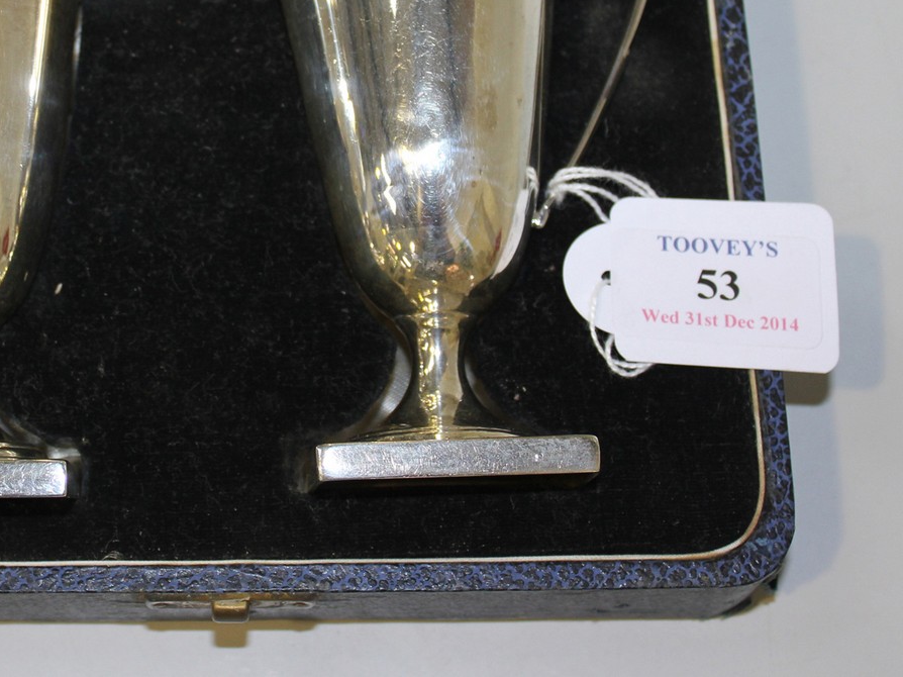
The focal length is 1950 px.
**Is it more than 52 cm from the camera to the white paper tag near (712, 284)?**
No

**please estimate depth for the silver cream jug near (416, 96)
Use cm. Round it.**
Around 34 cm

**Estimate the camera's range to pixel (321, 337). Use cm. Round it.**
Around 36 cm

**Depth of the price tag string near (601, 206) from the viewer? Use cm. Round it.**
Around 37 cm

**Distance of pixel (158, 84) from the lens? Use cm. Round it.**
Around 37 cm

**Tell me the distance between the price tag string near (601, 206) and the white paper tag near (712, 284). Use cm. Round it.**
Around 3 cm

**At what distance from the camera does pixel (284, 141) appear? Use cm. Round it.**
Around 37 cm

